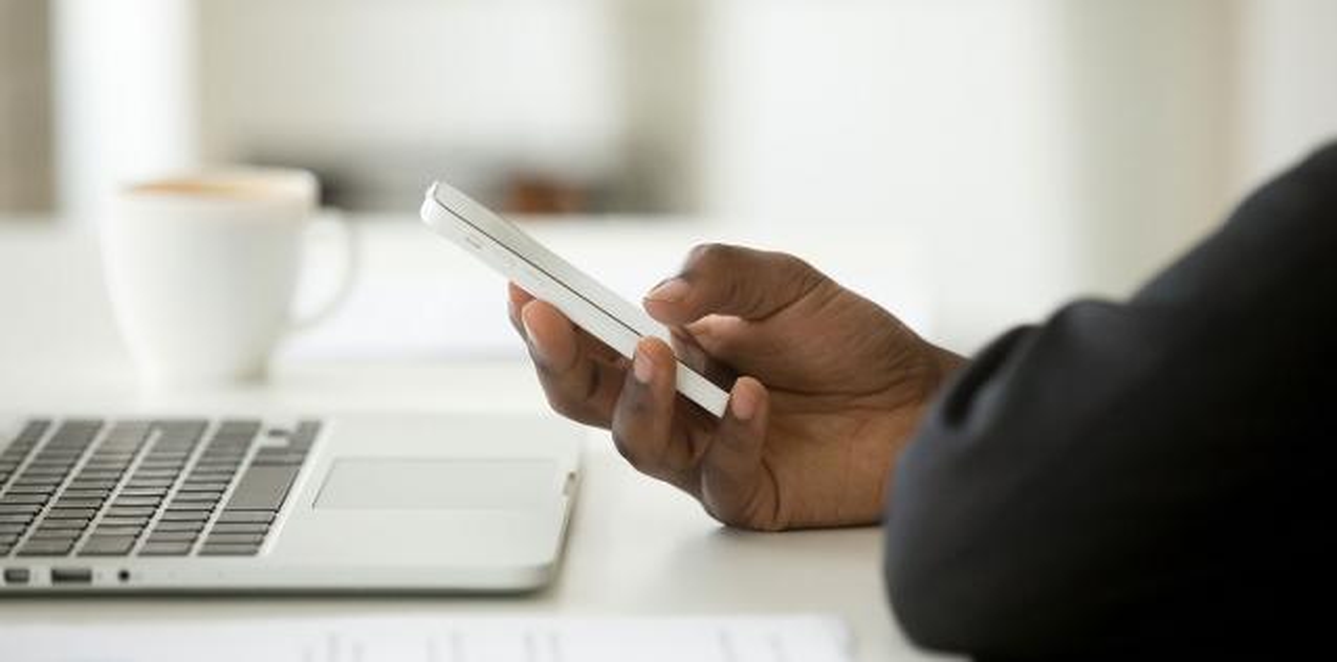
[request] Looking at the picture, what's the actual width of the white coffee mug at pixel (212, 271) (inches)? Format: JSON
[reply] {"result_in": 3.5}
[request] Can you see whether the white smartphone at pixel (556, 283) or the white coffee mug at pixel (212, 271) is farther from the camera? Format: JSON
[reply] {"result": "white coffee mug"}
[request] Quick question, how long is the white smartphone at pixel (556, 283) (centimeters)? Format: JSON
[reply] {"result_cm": 11.8}
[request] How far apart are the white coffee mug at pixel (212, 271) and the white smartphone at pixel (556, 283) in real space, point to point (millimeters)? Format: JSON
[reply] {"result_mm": 308}
